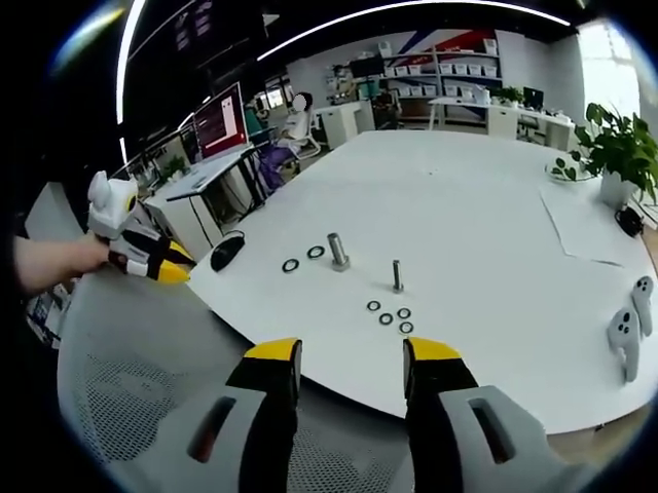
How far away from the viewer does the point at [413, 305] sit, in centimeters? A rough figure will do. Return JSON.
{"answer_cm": 29}
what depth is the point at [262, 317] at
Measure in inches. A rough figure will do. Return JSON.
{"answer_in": 13}
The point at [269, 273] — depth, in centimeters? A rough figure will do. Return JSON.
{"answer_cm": 41}
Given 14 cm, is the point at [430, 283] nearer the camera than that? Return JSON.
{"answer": false}
